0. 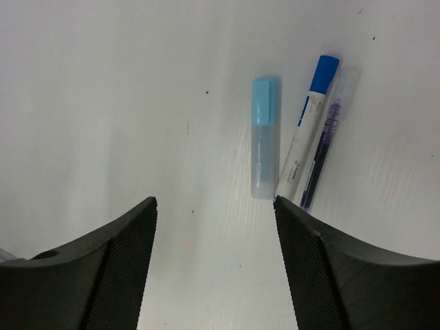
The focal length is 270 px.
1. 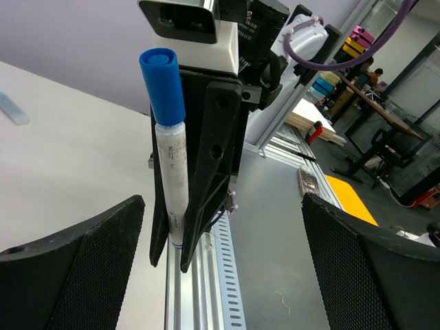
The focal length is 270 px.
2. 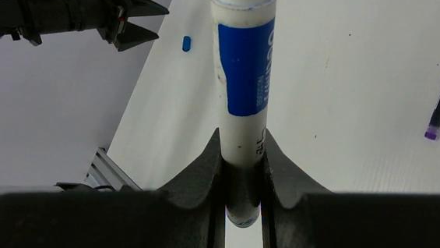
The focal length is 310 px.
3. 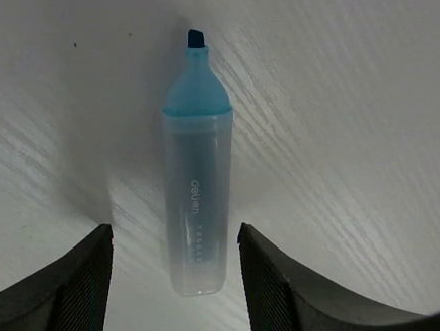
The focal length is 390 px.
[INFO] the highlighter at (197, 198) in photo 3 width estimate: 0.9 inches.
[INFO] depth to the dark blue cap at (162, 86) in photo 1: 4.3 inches.
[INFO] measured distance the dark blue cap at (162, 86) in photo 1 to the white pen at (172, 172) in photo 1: 2.0 inches.
